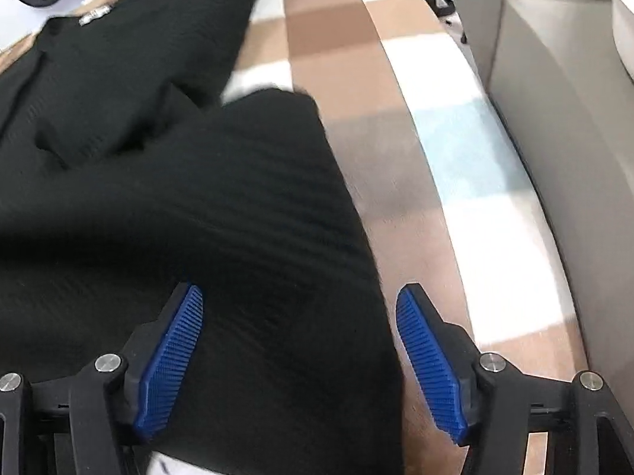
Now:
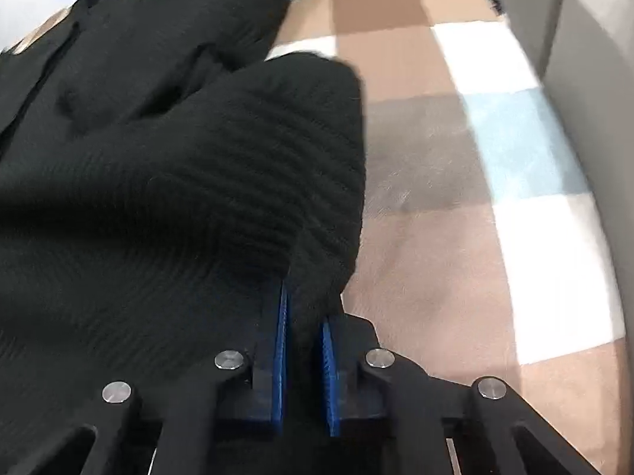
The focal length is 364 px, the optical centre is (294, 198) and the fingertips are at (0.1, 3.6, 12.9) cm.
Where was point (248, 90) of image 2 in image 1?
[220, 127]
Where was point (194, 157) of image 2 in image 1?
[174, 187]
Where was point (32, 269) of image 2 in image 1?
[28, 298]
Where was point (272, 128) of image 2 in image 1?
[248, 162]
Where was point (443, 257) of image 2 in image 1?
[401, 258]
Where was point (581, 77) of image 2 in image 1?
[524, 80]
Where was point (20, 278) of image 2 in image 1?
[18, 305]
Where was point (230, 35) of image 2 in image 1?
[193, 65]
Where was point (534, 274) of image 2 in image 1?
[484, 266]
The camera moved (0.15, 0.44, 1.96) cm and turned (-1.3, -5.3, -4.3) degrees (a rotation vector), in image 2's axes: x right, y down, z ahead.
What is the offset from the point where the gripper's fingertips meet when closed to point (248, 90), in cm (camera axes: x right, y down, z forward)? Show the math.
Match in image 1: (220, 127)
Lens distortion: too large to triangulate
Estimated depth ≈ 13.1 cm
Right of the camera = (x - centre x) * depth / focal length = (248 - 294) * 13.1 / 364 = -1.7 cm
Down from the camera = (y - centre y) * depth / focal length = (90 - 198) * 13.1 / 364 = -3.9 cm
Offset = (right, down, depth) - fingertips = (-1.7, -3.9, 13.1) - (0.1, 3.6, 12.9) = (-1.8, -7.5, 0.2) cm
Between the fingers? no
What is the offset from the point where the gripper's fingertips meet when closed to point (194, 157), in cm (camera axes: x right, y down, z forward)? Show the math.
Match in image 1: (174, 187)
Lens distortion: small
Corrected for the turn = (174, 187) rotated by (1.3, 5.3, 4.3) degrees = (212, 172)
Parallax in x = 212 - 194 = 18 px
Pixels from centre = 212 - 294 = -82 px
Depth = (focal length * move right - pixels from centre * move ahead) / parallax = (364 * 0.15 - (-82) * 1.96) / 18 = (54.6 - (-160.72)) / 18 = 215.32 / 18 = 12.0 cm
Right of the camera = (x - centre x) * depth / focal length = (194 - 294) * 12.0 / 364 = -3.3 cm
Down from the camera = (y - centre y) * depth / focal length = (157 - 198) * 12.0 / 364 = -1.4 cm
Offset = (right, down, depth) - fingertips = (-3.3, -1.4, 12.0) - (0.1, 3.6, 12.9) = (-3.4, -5.0, -0.9) cm
Between the fingers? no
